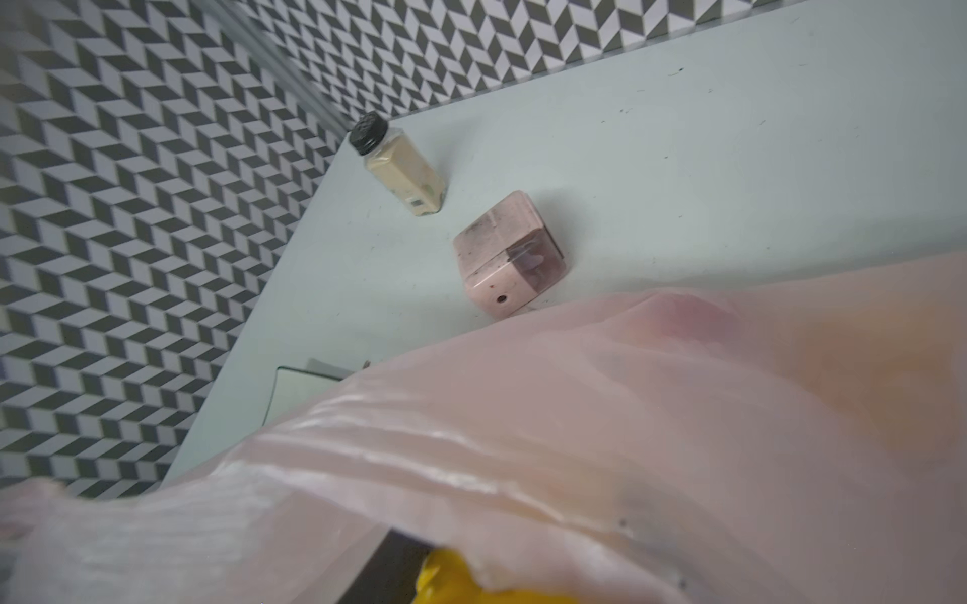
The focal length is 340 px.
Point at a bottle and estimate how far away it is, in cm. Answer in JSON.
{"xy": [394, 160], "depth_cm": 34.4}
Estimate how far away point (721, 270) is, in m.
0.226
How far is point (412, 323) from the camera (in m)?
0.345
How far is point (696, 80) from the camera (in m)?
0.299
